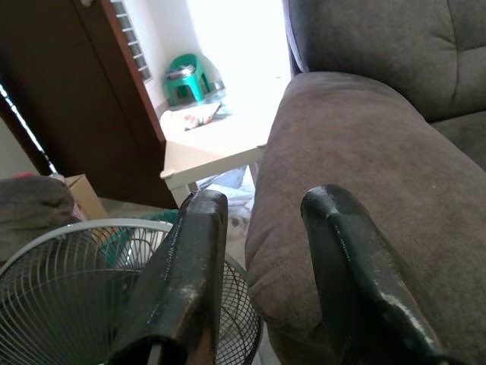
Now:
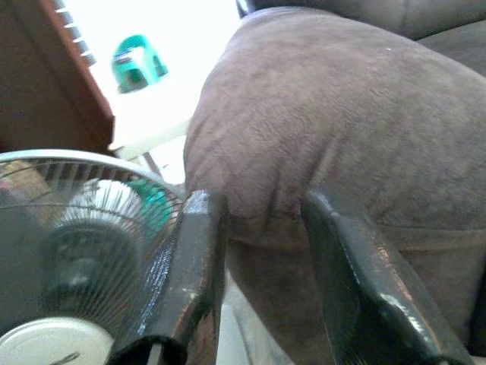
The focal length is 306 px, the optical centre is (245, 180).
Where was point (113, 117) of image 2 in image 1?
[164, 142]
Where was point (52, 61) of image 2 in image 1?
[118, 89]
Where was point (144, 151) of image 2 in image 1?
[191, 181]
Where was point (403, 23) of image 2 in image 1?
[452, 99]
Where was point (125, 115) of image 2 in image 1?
[176, 141]
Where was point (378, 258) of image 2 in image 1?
on the gripper
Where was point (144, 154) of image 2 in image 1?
[190, 184]
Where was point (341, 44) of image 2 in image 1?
[388, 171]
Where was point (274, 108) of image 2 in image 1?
hidden
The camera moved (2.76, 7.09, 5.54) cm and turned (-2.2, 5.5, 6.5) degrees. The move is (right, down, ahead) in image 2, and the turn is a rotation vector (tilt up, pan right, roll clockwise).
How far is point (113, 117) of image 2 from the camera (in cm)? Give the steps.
Same point in image 1: (164, 142)
Lens distortion: small
Corrected for the turn = (164, 142) rotated by (2.2, -5.5, -6.5) degrees = (127, 140)
Disparity in y = 140 - 117 = 23 px
Pixels from centre = 140 - 180 = -40 px
Depth = (focal length × move down - pixels from centre × move ahead) / disparity = (306 × 7.09 - (-40) × 5.54) / 23 = (2169.54 - (-221.6)) / 23 = 2391.14 / 23 = 104.0 cm
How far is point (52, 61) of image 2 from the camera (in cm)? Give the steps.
Same point in image 1: (118, 89)
Lens distortion: small
Corrected for the turn = (118, 89) rotated by (2.2, -5.5, -6.5) degrees = (69, 89)
Disparity in y = 89 - 61 = 28 px
Pixels from centre = 89 - 180 = -91 px
Depth = (focal length × move down - pixels from centre × move ahead) / disparity = (306 × 7.09 - (-91) × 5.54) / 28 = (2169.54 - (-504.14)) / 28 = 2673.68 / 28 = 95.5 cm
